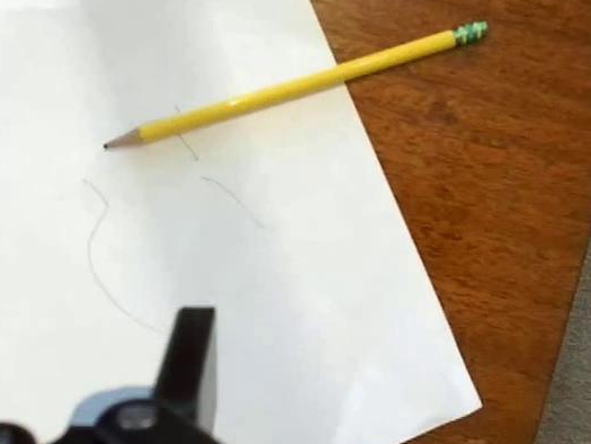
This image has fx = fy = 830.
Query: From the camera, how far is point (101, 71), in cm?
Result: 36.3
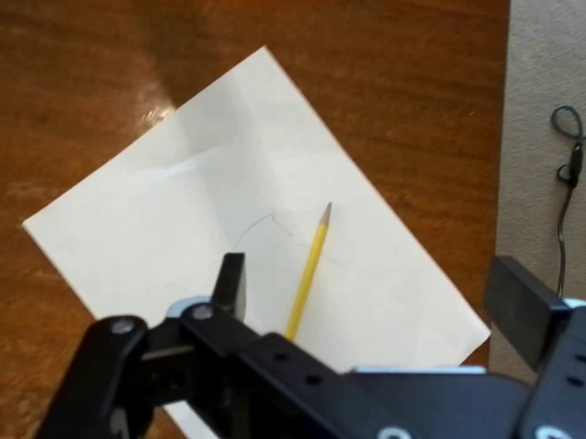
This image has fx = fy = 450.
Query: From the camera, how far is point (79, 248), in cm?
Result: 31.7
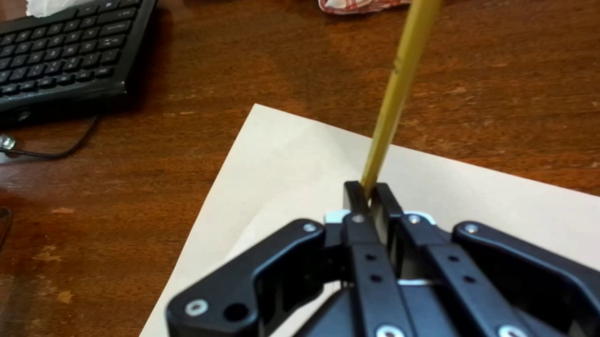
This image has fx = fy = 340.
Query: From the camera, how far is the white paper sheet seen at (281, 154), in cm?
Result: 25.3
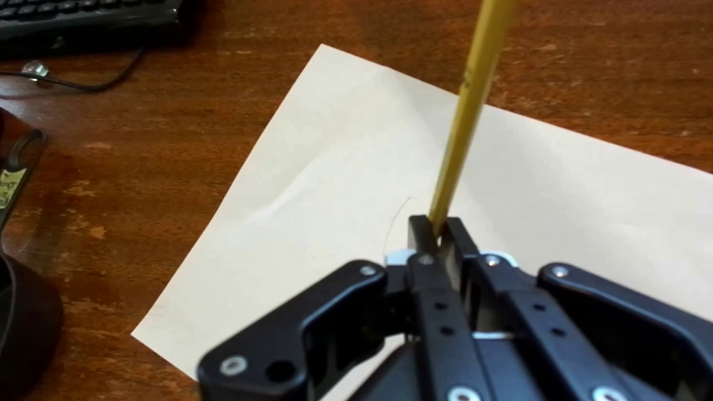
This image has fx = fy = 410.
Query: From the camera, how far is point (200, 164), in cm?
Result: 27.4
